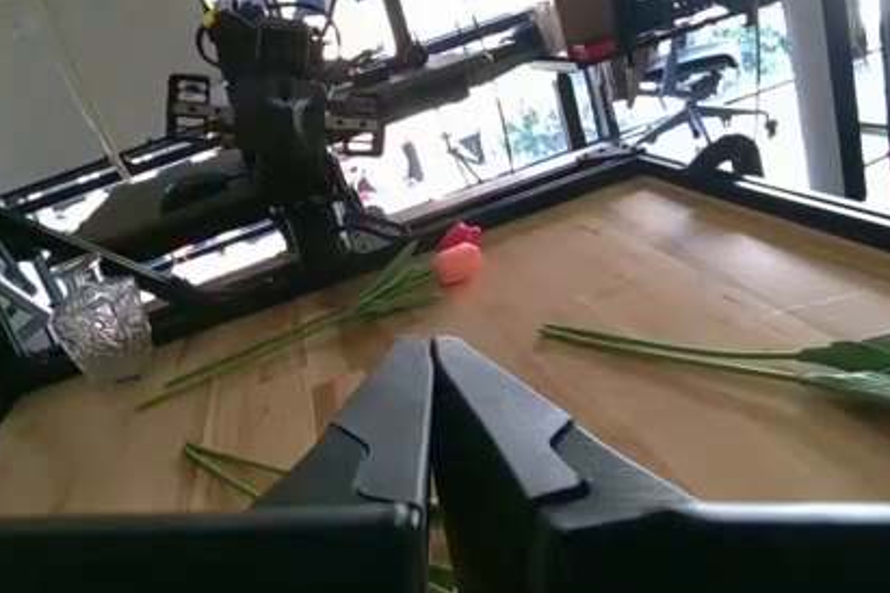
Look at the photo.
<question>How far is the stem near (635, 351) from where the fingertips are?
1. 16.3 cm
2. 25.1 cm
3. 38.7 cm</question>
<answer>3. 38.7 cm</answer>
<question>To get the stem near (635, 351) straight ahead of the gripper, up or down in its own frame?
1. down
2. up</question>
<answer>1. down</answer>
